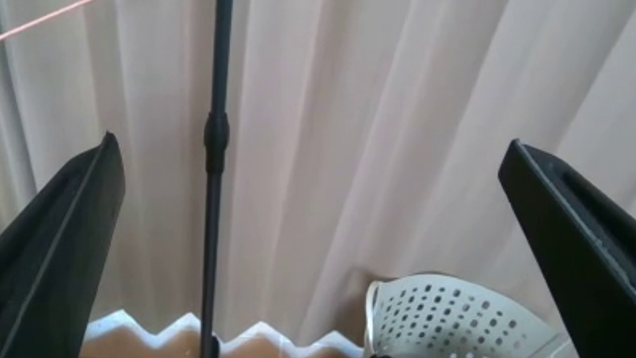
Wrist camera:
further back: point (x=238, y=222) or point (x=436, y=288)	point (x=436, y=288)
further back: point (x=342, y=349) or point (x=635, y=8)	point (x=342, y=349)
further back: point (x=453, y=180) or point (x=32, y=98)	point (x=453, y=180)
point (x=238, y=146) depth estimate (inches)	37
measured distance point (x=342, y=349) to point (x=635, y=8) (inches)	41
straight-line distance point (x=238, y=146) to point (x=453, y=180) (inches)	16
